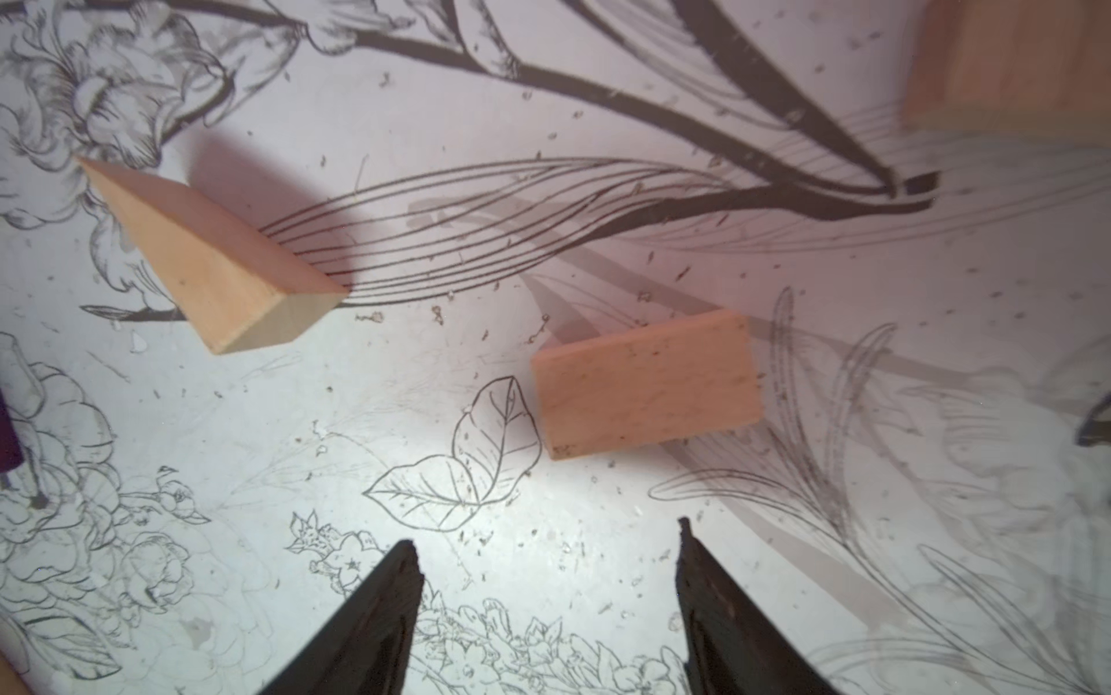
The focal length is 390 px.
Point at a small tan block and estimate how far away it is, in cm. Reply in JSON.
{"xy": [661, 382], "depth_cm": 10.7}
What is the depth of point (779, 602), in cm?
12.6
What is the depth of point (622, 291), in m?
0.12
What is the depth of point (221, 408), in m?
0.14
